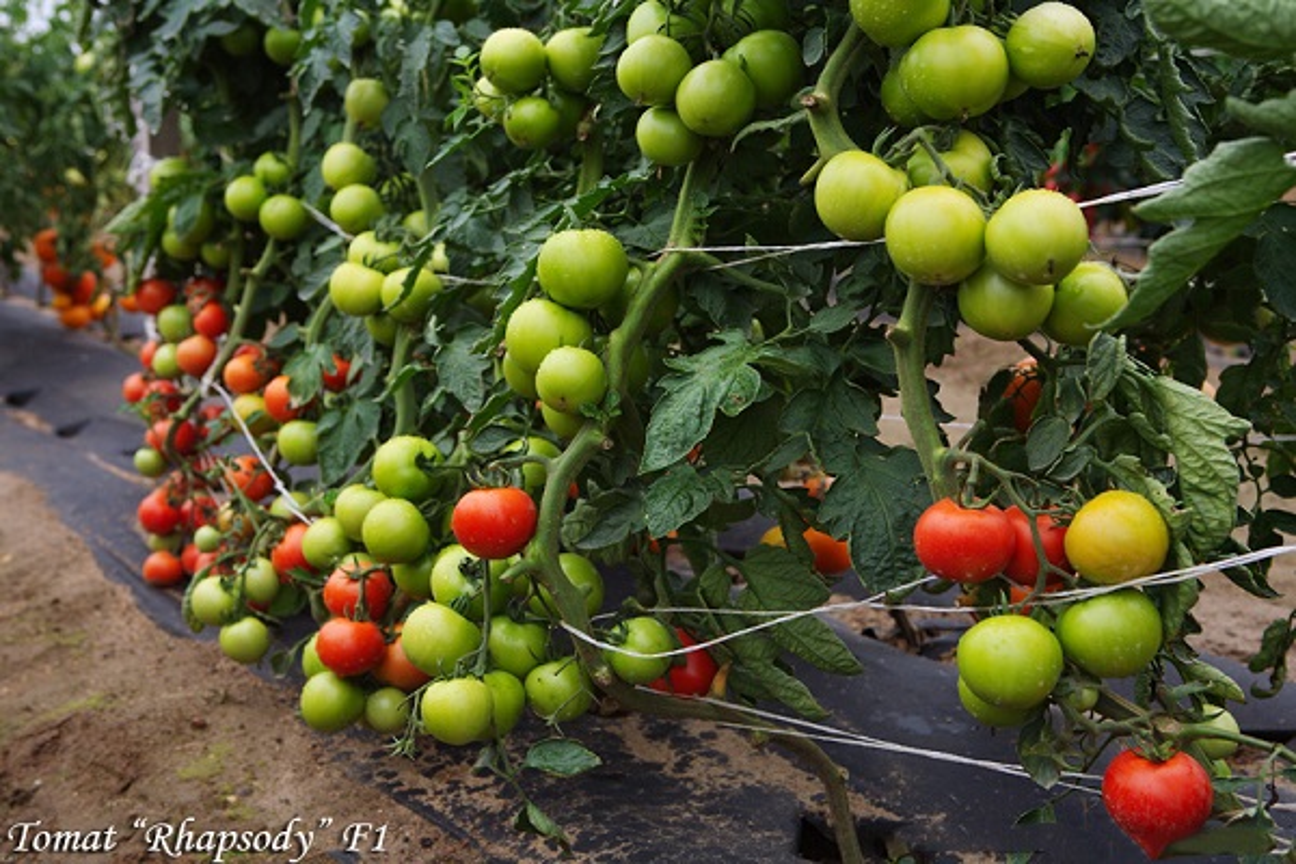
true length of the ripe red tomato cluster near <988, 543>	98 millimeters
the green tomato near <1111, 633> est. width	65 millimeters
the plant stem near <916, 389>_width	16 millimeters
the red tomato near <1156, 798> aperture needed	69 millimeters
